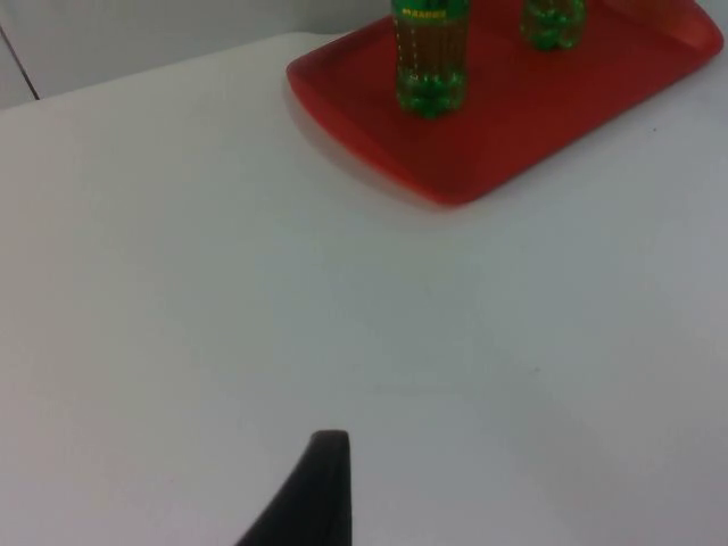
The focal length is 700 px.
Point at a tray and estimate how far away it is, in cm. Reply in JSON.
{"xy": [535, 101], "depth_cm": 63.8}
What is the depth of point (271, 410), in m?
0.45
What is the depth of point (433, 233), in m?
0.54
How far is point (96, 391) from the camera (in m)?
0.47
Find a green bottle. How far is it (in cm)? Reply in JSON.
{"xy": [552, 23], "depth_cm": 67.1}
